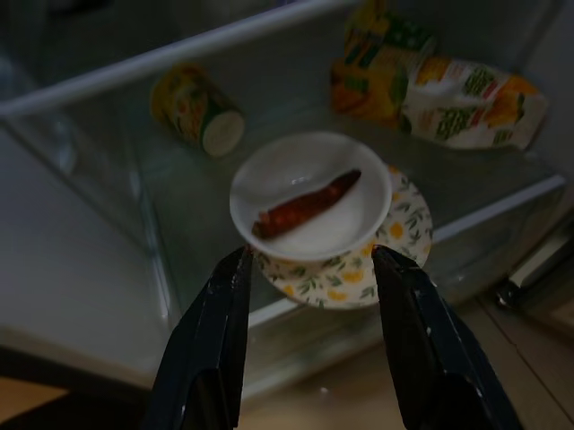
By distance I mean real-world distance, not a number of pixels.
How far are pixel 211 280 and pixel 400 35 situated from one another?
0.285 metres

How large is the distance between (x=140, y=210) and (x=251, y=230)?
117mm

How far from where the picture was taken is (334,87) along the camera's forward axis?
30.2 cm

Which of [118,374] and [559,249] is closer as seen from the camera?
[118,374]

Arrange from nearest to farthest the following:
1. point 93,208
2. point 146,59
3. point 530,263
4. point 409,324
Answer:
point 409,324 → point 146,59 → point 93,208 → point 530,263

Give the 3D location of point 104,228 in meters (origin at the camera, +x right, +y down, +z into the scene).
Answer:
(-0.119, 0.009, 0.238)

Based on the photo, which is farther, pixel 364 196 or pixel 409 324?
pixel 364 196

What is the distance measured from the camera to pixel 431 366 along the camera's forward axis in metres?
0.067

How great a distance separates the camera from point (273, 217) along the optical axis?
10.79 inches

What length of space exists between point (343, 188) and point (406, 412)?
210mm

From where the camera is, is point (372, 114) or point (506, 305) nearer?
point (372, 114)

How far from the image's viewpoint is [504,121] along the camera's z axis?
26.3 centimetres

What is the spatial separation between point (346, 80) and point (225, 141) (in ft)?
0.362

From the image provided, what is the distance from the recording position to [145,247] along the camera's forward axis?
0.294 m

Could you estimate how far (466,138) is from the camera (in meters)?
0.277

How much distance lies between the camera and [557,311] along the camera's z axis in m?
0.349

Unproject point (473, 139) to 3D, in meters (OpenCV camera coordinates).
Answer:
(0.146, -0.059, 0.276)

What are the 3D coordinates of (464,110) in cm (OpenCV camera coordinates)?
(13.3, -7.8, 26.4)

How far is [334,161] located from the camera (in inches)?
11.18

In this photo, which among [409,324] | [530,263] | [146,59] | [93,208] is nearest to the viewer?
[409,324]

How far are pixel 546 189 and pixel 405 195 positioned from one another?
10.3cm

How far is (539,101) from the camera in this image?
251 mm

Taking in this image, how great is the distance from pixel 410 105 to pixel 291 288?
0.544 feet
